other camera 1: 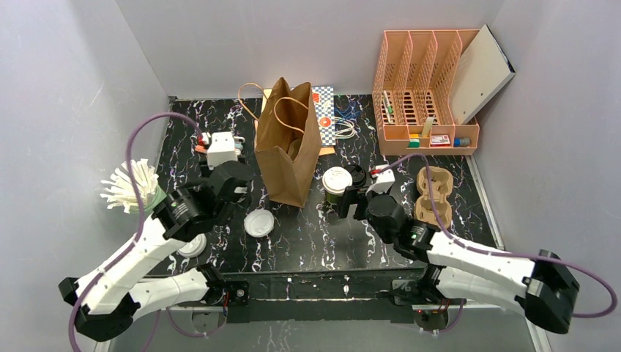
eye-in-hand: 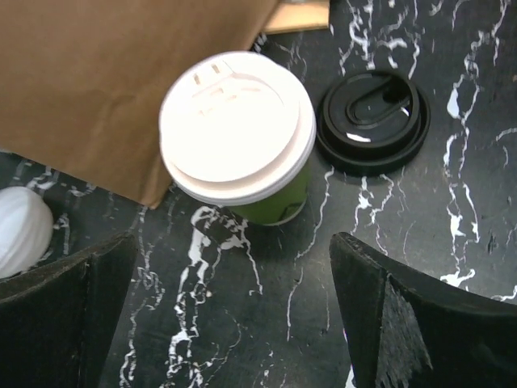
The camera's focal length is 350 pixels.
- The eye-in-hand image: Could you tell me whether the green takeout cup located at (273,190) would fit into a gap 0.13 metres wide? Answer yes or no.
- Yes
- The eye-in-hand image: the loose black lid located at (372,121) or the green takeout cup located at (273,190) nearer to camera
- The green takeout cup
